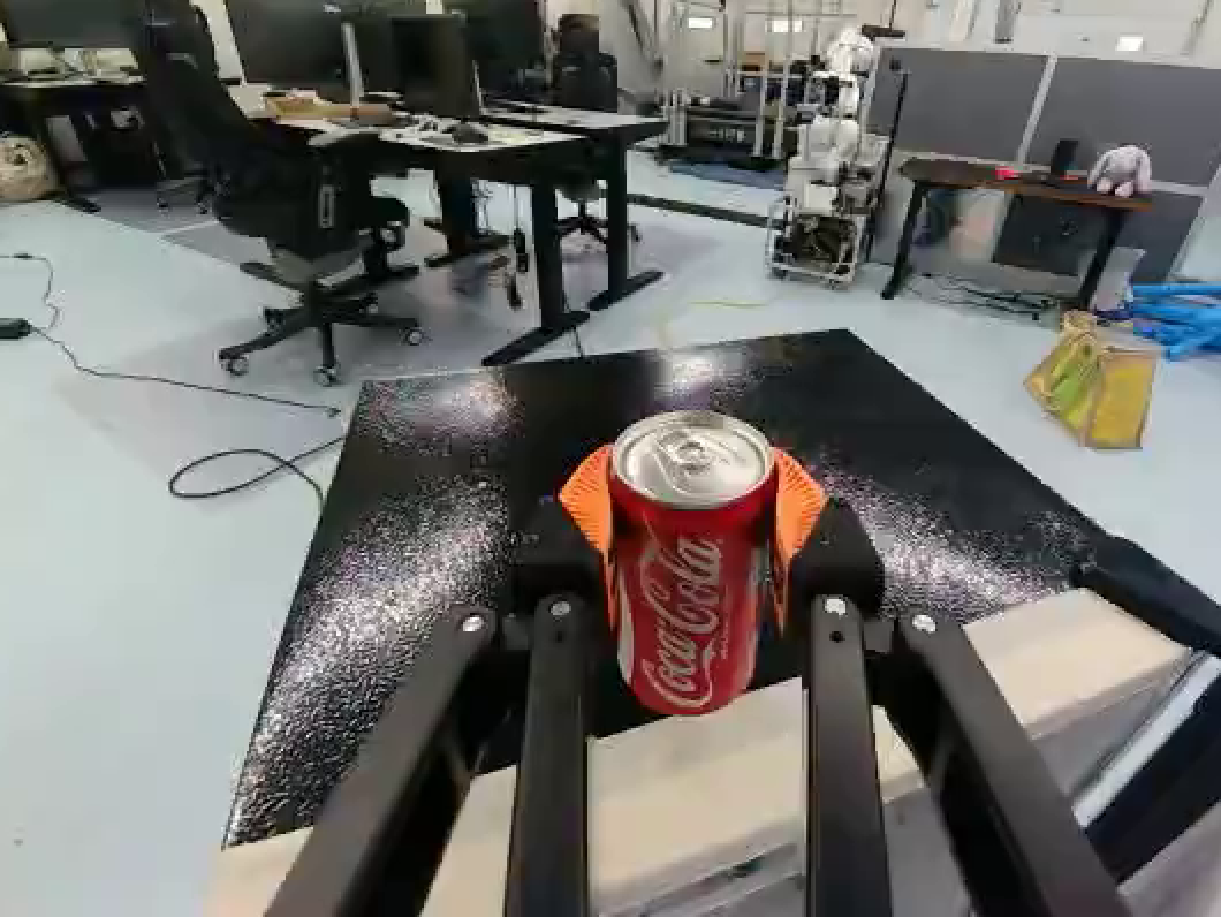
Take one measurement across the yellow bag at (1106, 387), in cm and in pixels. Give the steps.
Real span ≈ 37.1 cm
Endpoints: (1046, 360), (1146, 406)
Span in the image = √((1146 − 1046)² + (406 − 360)²) = 110 px
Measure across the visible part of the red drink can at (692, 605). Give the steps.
Real span ≈ 11.3 cm
Endpoints: (692, 411), (692, 713)
Span in the image = 713 − 411 = 302 px
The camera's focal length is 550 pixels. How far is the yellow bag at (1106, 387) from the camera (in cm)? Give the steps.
Depth = focal length × real span ÷ span in the image = 550 × 37.1 ÷ 110 = 185.5 cm
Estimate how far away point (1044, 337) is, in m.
2.631
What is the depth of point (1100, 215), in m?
2.712
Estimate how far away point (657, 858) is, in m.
0.196
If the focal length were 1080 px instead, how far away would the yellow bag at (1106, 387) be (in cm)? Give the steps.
Depth = focal length × real span ÷ span in the image = 1080 × 37.1 ÷ 110 = 364.3 cm
